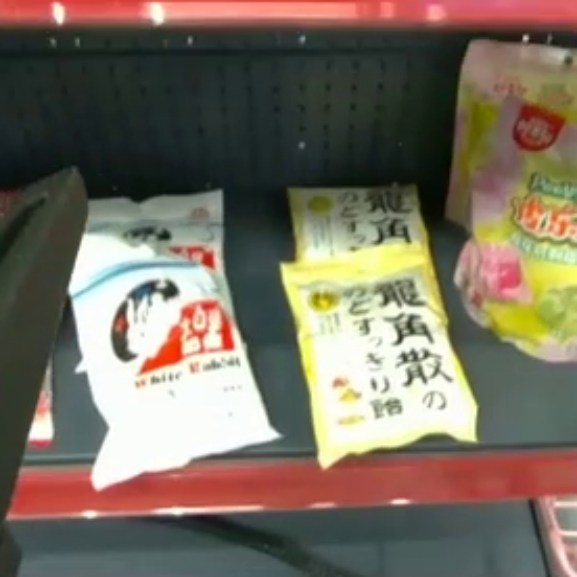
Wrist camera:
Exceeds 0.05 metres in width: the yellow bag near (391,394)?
yep
